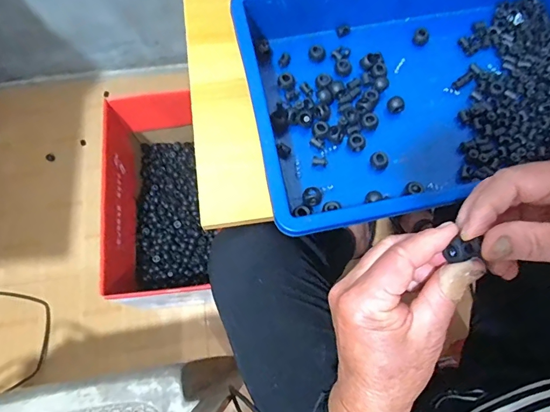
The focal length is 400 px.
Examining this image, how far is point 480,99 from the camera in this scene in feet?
1.320

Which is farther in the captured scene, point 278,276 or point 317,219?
point 278,276

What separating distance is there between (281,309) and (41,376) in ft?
2.258

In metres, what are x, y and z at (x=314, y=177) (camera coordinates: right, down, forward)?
(0.040, -0.027, 0.387)

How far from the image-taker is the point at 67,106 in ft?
3.335

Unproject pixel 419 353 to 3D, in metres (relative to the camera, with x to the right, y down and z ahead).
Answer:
(0.085, 0.086, 0.223)

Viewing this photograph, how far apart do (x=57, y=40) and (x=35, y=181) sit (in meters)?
0.326

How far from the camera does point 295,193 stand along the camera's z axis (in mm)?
381

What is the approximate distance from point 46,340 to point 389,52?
2.769 feet

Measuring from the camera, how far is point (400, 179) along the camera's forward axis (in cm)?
38.3

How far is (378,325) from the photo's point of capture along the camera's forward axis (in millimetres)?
220

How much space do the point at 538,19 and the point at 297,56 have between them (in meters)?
0.274

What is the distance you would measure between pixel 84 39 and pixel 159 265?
0.553 metres

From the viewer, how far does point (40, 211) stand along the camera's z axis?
3.069 feet

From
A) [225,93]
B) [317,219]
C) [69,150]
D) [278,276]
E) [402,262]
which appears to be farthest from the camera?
[69,150]

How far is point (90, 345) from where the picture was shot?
2.738ft

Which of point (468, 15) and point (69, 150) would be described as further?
point (69, 150)

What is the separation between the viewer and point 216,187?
0.392 meters

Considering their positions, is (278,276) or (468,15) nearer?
(278,276)

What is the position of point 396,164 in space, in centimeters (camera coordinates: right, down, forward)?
(12.2, -4.1, 38.8)

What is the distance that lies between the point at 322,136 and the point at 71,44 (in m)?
0.831

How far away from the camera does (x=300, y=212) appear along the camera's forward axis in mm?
364

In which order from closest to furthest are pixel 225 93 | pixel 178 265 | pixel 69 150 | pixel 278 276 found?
pixel 278 276 < pixel 225 93 < pixel 178 265 < pixel 69 150
